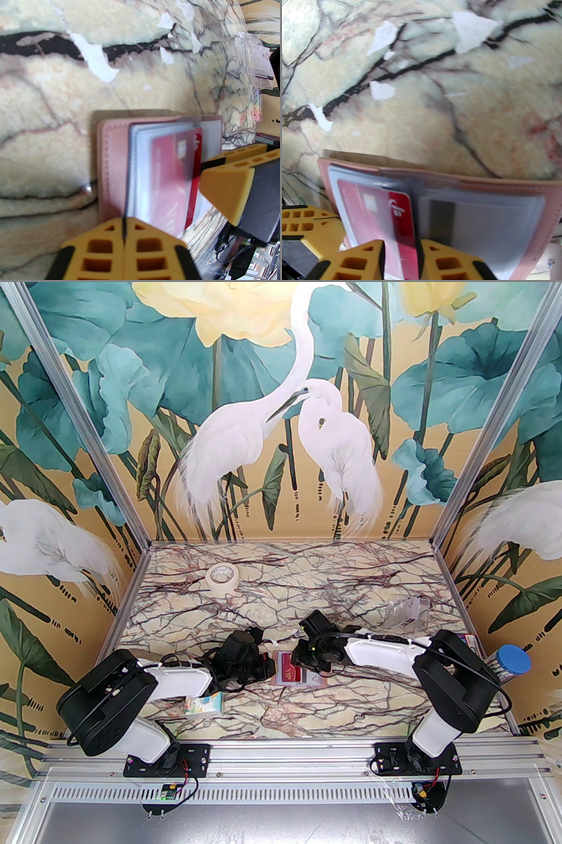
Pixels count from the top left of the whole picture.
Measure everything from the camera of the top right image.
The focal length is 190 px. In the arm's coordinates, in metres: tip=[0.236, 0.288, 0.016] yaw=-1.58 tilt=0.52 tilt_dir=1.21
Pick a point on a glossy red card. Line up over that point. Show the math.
Glossy red card: at (398, 219)
Going straight down, the gripper lands at: (409, 229)
Error right in the image ≈ -0.007 m
Error up in the image ≈ 0.005 m
Image right, in the arm's axes = (cos(yaw), sin(yaw)) = (cos(-1.58), sin(-1.58)) = (-0.009, -1.000)
Image up, in the arm's axes = (-sin(yaw), cos(yaw)) = (1.000, -0.009)
Move = error right × image right + error up × image up = -0.007 × (-0.009, -1.000) + 0.005 × (1.000, -0.009) = (0.005, 0.007) m
New position = tip + move = (0.236, 0.288) + (0.005, 0.007) = (0.241, 0.295) m
Distance to move = √(0.005² + 0.007²) = 0.009 m
Lined up before the move (within 0.02 m)? 0.009 < 0.02, so yes
